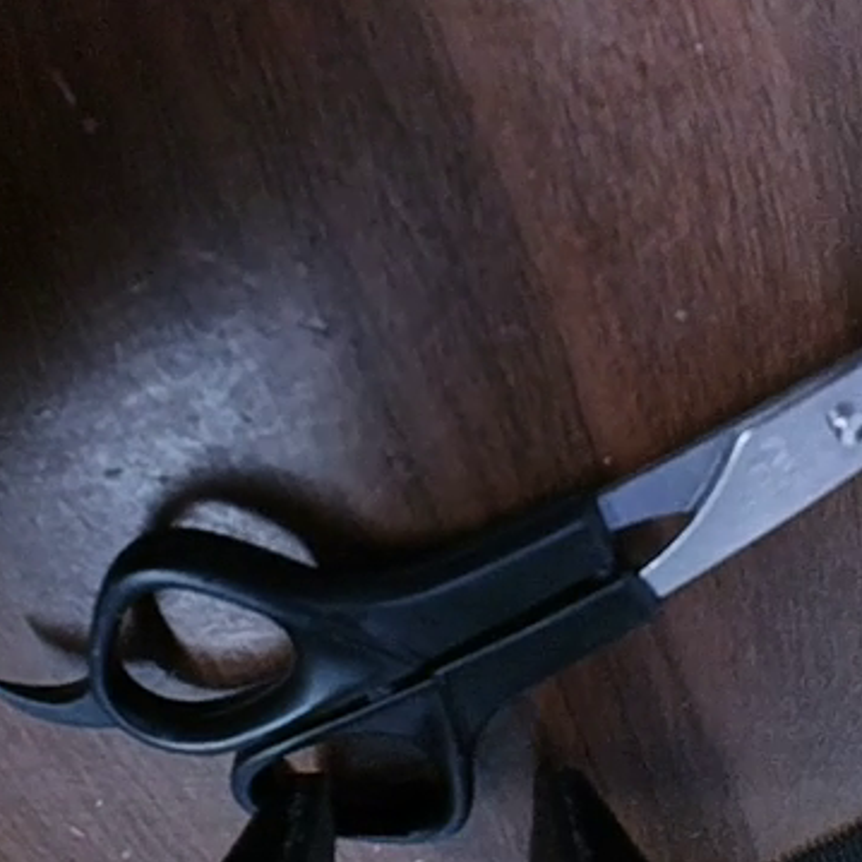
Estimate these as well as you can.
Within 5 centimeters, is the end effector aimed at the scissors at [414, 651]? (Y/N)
Y

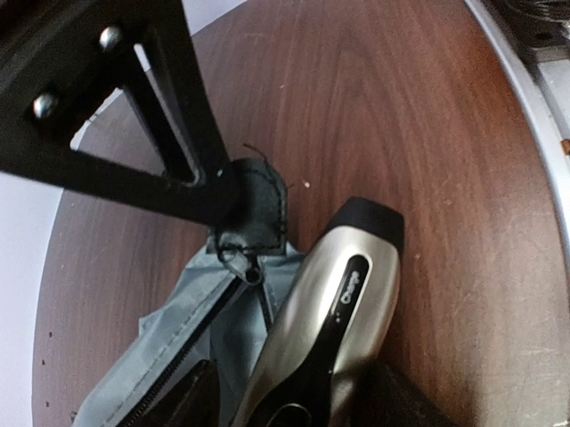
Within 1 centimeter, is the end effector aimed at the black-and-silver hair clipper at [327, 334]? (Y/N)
N

